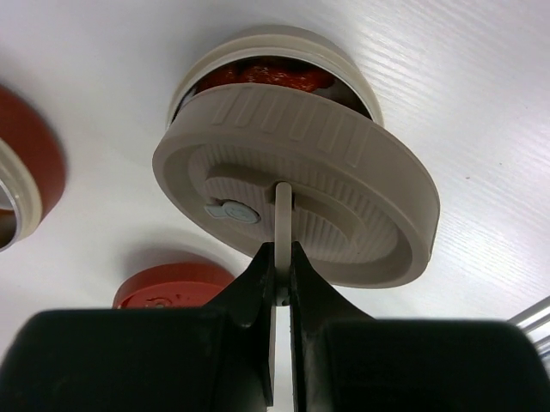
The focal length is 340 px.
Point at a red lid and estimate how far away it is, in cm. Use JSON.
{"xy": [176, 285], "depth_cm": 27.0}
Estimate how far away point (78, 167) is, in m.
0.24
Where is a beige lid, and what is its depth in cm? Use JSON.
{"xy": [241, 139], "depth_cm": 9.7}
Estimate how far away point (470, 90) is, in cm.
19.3
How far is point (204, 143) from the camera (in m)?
0.11
